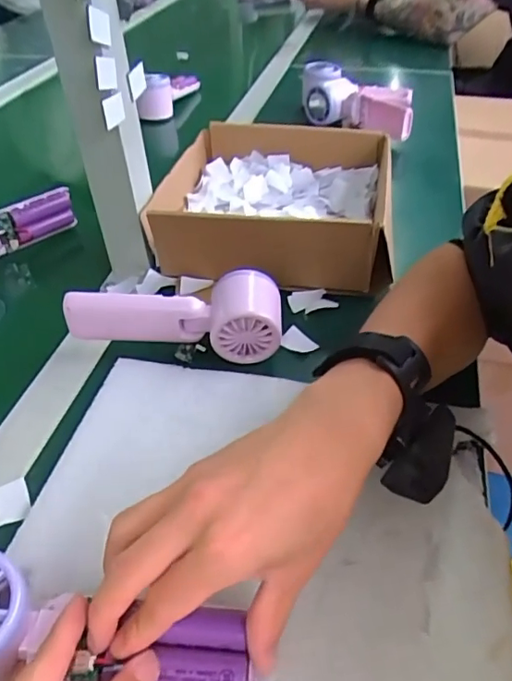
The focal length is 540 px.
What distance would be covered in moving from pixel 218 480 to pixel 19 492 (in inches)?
7.04

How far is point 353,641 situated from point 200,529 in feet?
0.369

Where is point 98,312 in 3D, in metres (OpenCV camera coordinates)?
(-0.120, -0.021, 0.414)

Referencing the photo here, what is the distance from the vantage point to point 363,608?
0.916ft

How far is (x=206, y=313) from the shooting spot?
419mm

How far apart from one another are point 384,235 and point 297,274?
0.277 feet

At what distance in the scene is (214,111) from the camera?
2689mm

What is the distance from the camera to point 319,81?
2.591 ft

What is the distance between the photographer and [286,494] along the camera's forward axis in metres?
0.233

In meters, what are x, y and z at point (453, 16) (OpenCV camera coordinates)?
(0.404, -0.662, 1.124)

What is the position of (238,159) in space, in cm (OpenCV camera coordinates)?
(-1.9, -20.3, 61.6)

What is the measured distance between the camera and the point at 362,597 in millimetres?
284

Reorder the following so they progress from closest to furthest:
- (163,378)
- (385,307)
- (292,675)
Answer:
(292,675) < (385,307) < (163,378)

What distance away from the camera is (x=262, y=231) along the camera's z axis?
1.502ft

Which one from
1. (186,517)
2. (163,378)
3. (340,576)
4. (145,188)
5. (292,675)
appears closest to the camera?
(186,517)

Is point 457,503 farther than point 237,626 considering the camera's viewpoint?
Yes

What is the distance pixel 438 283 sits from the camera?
360mm

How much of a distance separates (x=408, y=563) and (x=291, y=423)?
0.113 metres

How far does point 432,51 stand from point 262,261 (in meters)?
0.880

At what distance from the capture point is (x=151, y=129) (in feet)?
2.747

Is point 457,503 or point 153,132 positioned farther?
point 153,132

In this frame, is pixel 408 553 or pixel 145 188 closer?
pixel 408 553

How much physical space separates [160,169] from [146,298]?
554 millimetres
